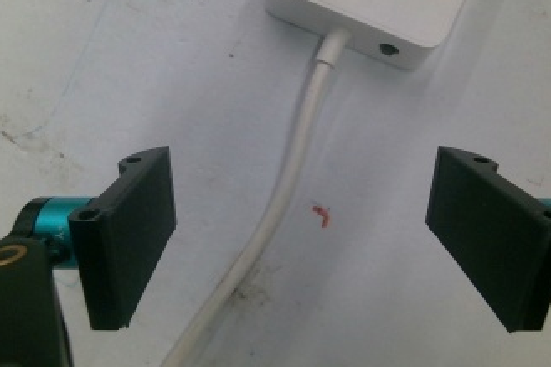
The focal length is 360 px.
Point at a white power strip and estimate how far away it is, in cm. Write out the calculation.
Position in the image: (394, 2)
Opposite edges: (275, 16), (456, 16)
Apparent size = 456 − 275 = 181 px
Physical size ≈ 8.3 cm
Distance = focal length × physical size / apparent size = 360 × 8.3 / 181 = 16.5 cm
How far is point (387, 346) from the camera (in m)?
0.172
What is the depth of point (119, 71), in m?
0.192
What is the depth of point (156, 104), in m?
0.189
